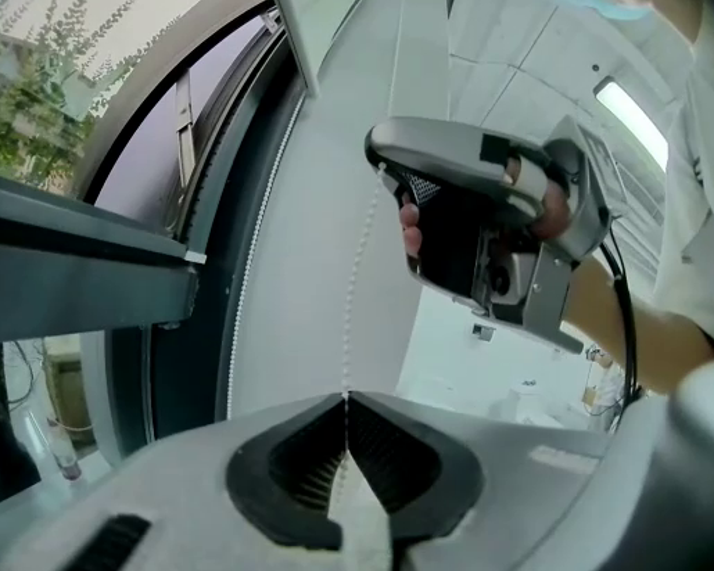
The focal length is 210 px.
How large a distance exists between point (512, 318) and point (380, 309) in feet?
0.546

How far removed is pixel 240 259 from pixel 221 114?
19.7 cm

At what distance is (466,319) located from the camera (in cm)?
174.8

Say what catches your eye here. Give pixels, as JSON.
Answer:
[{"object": "chain", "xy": [347, 337]}]

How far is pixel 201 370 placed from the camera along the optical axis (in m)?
0.232

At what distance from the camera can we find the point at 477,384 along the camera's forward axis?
5.604 feet

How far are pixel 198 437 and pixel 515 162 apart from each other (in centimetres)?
18.6

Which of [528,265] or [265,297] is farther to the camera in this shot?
[265,297]

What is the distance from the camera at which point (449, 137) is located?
0.309ft

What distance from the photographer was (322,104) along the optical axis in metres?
0.277

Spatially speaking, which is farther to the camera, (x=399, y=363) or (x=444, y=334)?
(x=444, y=334)

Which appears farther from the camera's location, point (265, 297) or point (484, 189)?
point (265, 297)

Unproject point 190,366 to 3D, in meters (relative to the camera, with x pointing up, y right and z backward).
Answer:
(-0.114, -0.233, -0.230)

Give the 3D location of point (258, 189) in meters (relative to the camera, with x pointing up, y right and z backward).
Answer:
(0.126, -0.124, -0.238)

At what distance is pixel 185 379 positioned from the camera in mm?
229

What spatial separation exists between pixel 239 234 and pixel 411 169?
0.709 ft

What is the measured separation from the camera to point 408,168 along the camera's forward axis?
113mm

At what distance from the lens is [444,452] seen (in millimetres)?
53
